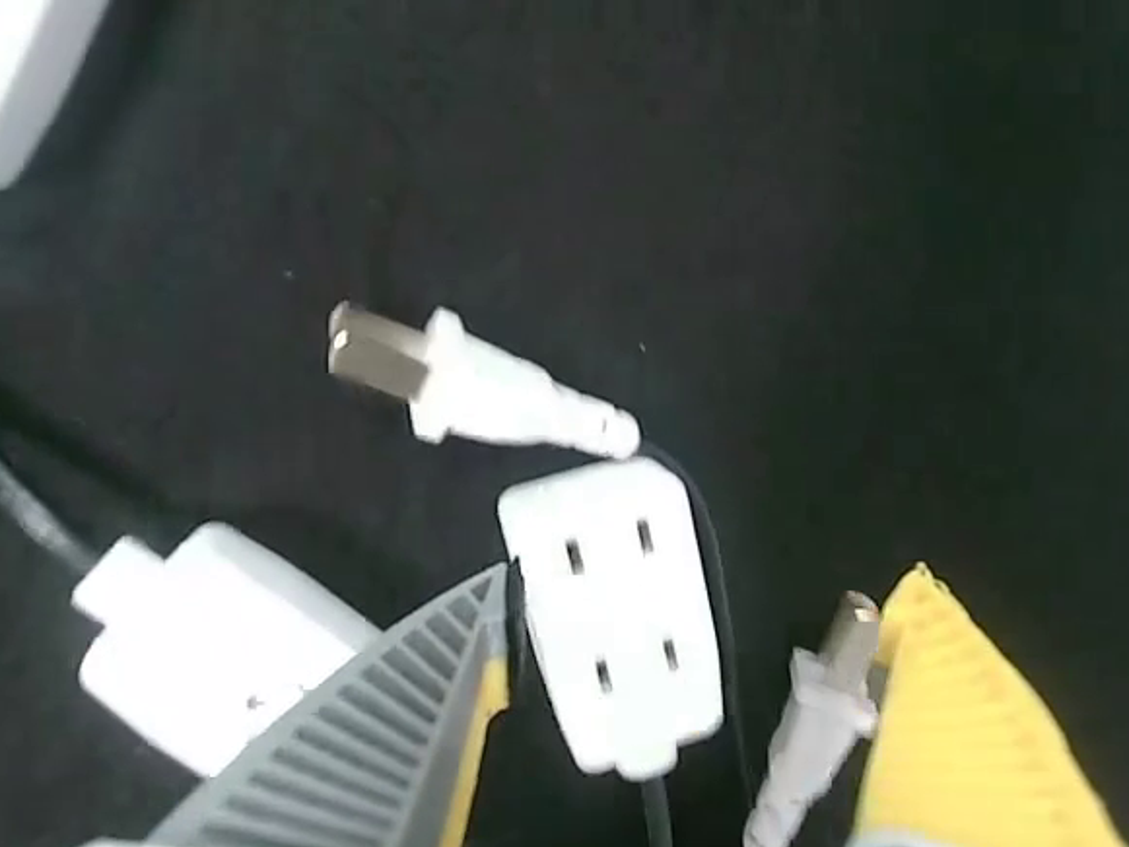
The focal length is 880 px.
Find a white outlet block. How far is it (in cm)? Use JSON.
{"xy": [613, 612], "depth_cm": 14.9}
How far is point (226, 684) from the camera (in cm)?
13.7
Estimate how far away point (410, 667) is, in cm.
10.4
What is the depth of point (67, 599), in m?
0.145
